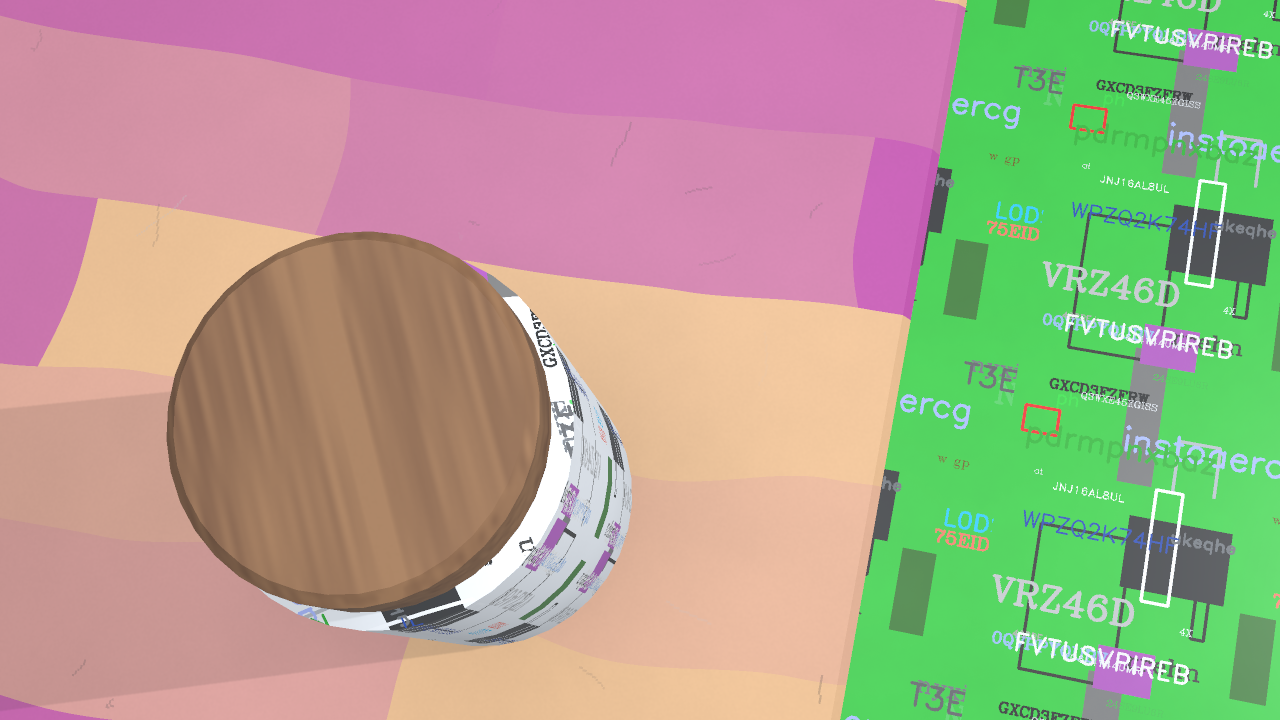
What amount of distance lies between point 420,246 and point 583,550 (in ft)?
0.250

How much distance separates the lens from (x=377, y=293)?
239 mm

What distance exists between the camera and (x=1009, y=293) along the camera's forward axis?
50.82 inches

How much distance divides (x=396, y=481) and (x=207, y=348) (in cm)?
3.9

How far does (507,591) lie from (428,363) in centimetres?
4.5

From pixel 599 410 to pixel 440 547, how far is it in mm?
78

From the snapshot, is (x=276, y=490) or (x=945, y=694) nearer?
(x=276, y=490)

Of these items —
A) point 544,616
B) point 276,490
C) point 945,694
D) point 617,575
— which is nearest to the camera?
point 276,490

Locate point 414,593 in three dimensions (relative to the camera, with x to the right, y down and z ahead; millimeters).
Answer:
(-35, 36, 230)

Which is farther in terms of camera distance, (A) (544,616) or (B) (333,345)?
(A) (544,616)

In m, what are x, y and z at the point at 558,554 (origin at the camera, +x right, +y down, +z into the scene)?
(-0.015, 0.035, 0.268)

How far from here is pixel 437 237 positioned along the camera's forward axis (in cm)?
35.7

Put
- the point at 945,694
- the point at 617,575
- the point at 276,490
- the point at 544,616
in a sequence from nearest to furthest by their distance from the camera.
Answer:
the point at 276,490 < the point at 544,616 < the point at 617,575 < the point at 945,694

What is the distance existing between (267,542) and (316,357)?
0.098 ft

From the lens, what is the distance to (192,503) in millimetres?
235

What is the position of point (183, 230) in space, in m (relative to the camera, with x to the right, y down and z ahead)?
(-0.111, -0.031, 0.364)

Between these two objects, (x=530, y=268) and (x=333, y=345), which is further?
(x=530, y=268)

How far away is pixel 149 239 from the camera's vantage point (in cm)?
36.5

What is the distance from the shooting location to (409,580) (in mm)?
228

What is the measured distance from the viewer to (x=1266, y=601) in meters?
1.213

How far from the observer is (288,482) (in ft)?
0.767

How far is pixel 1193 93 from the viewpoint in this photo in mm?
1311
